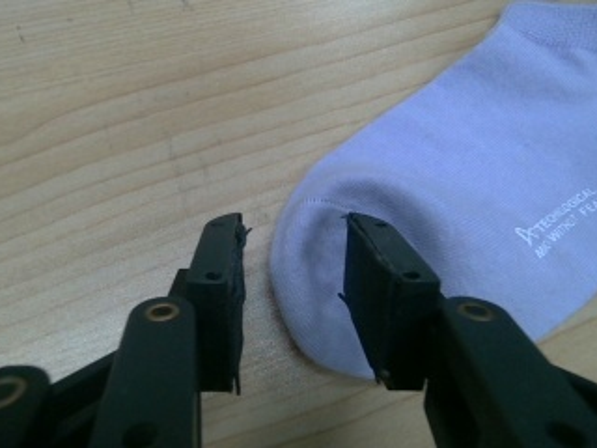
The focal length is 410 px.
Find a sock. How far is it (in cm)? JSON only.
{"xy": [499, 165], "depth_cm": 13.4}
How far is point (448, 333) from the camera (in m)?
0.066
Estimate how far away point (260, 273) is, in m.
0.121
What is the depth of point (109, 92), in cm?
14.3
